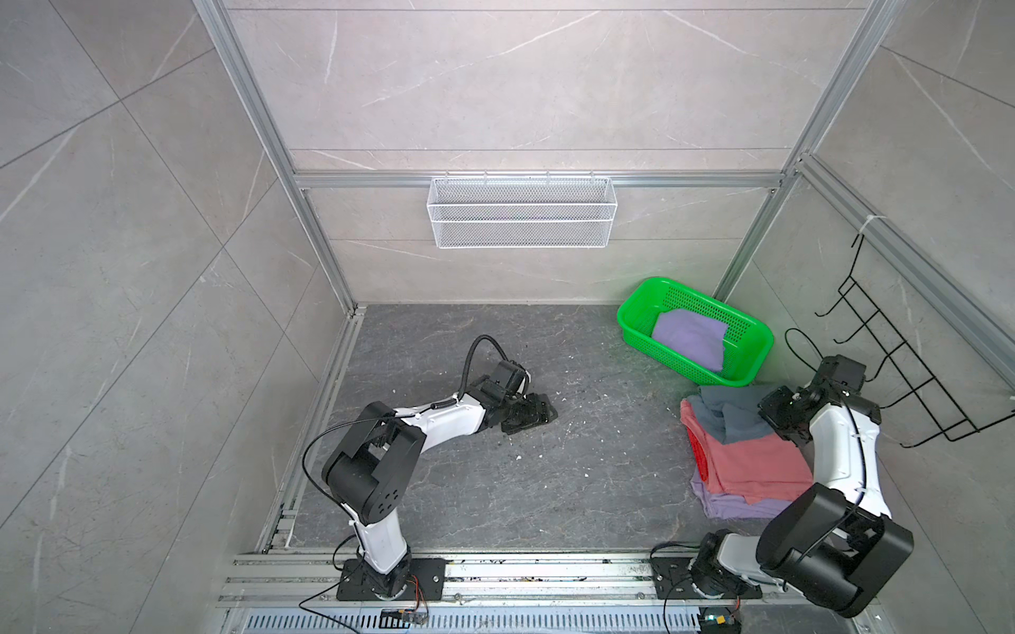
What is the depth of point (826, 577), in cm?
42.1
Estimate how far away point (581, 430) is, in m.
0.953
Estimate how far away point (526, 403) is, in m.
0.831
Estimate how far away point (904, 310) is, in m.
0.682
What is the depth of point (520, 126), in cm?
84.7
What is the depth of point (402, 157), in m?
0.903
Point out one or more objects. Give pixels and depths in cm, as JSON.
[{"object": "purple t shirt in basket", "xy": [698, 340], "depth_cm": 110.7}, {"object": "white wire mesh shelf", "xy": [459, 208], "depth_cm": 92.0}, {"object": "black wire hook rack", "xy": [951, 425], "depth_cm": 59.2}]
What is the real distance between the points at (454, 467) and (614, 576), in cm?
40.0
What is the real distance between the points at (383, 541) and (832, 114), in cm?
118.9
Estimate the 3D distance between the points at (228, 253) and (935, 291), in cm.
122.7
